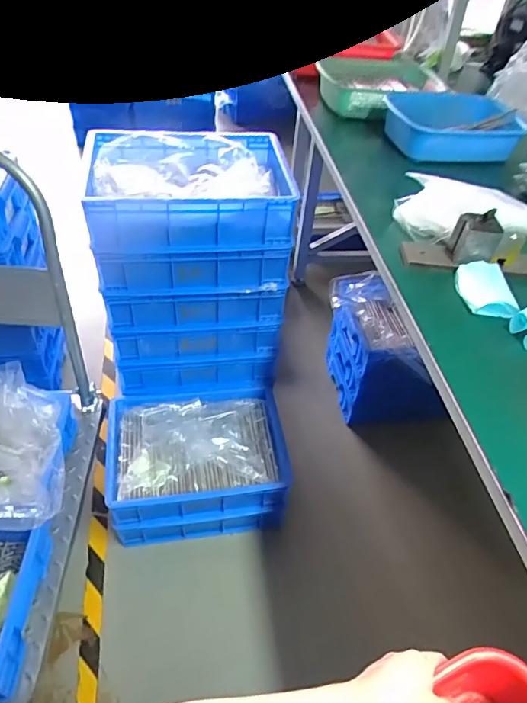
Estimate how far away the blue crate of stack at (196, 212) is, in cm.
103.1
